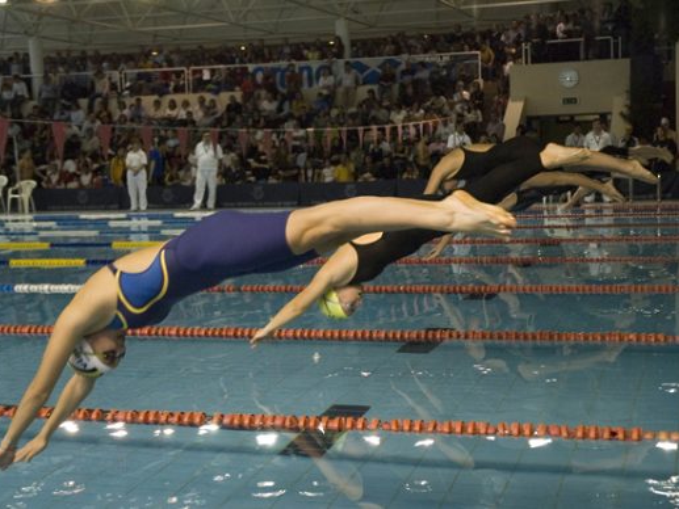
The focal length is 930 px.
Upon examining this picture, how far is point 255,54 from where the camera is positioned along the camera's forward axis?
974 inches

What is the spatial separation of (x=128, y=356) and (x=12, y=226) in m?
11.1

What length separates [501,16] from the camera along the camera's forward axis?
86.0 feet

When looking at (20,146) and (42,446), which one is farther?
(20,146)

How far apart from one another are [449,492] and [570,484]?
44cm

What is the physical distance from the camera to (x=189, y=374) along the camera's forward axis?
17.2 feet

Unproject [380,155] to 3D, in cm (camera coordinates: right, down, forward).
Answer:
(77, -187, 1743)

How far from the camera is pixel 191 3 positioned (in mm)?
24717

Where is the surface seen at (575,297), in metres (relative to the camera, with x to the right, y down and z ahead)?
(1.80, 0.32, 7.04)

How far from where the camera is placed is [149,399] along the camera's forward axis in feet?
15.6

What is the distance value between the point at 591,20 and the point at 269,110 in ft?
22.2

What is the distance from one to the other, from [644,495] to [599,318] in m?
3.08

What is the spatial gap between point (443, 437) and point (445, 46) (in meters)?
19.4

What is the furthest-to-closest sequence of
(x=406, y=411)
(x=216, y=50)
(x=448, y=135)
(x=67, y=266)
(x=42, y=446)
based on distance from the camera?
(x=216, y=50), (x=448, y=135), (x=67, y=266), (x=406, y=411), (x=42, y=446)

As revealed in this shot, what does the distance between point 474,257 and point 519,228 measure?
2900 millimetres

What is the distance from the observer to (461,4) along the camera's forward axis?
23.8 metres

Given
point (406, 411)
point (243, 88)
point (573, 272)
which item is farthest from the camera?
point (243, 88)

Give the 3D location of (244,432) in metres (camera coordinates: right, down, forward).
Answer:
(-0.42, 0.79, 4.12)

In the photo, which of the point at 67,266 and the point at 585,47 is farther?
the point at 585,47

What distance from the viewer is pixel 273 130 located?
1819 centimetres

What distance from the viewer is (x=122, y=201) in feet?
62.4

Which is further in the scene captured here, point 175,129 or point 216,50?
point 216,50

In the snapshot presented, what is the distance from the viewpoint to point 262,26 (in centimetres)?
2820
